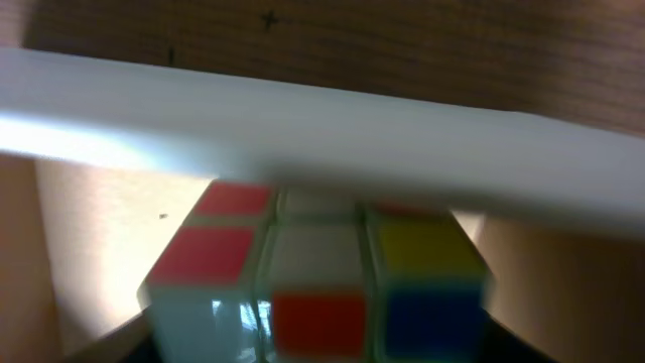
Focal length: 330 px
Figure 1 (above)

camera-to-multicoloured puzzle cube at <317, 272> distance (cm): 5.9
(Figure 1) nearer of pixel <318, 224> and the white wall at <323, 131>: pixel <318, 224>
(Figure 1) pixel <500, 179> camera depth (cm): 9.8
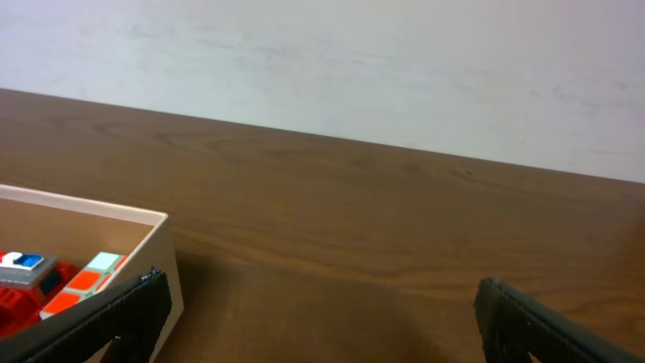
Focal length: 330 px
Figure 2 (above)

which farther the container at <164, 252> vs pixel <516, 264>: pixel <516, 264>
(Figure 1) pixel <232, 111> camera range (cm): 10.2
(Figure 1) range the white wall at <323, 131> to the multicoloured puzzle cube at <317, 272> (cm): 5.2
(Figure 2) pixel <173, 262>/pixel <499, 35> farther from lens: pixel <499, 35>
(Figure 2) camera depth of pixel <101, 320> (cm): 6.9
